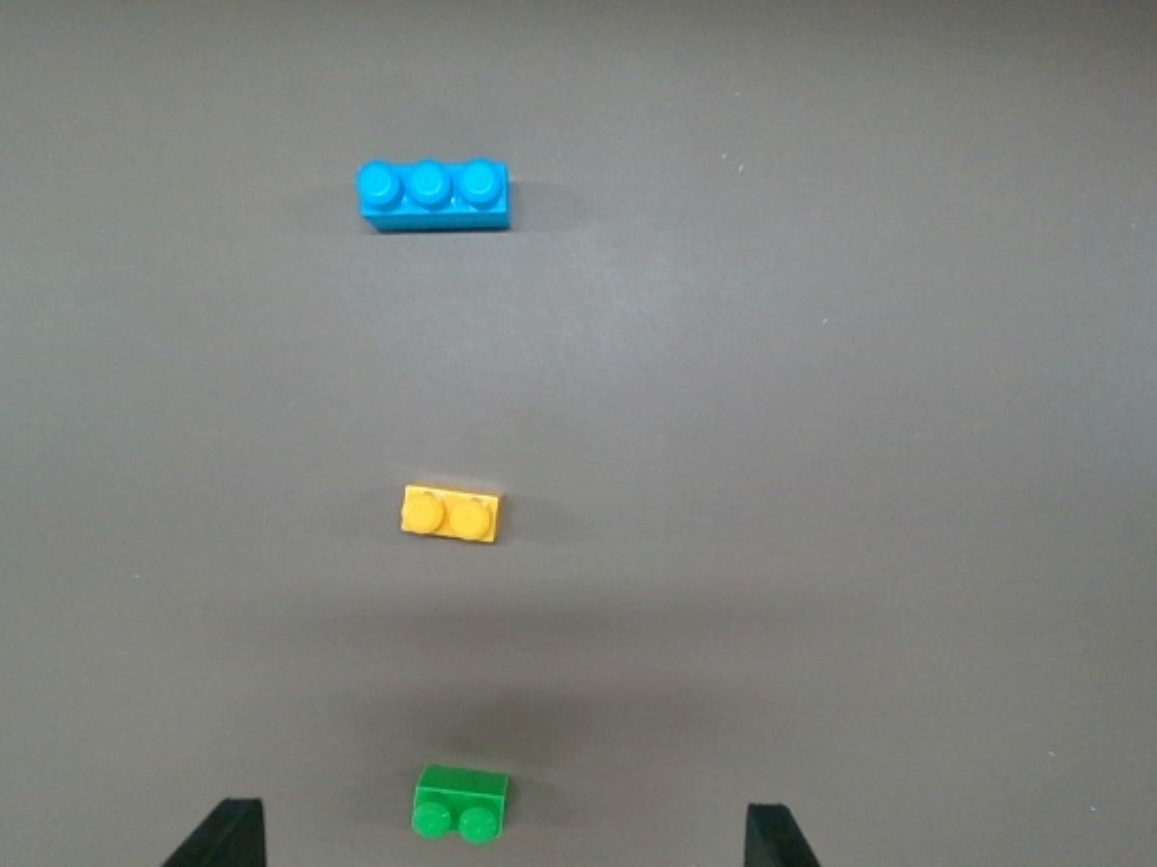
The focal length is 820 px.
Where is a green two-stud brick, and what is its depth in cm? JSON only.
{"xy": [460, 805], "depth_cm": 56.3}
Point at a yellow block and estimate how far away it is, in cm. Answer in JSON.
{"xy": [452, 513], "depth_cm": 53.6}
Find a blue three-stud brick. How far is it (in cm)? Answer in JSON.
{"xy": [431, 194], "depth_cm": 51.5}
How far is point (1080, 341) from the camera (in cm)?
56.3
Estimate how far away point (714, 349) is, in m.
0.566
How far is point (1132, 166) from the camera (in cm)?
55.0
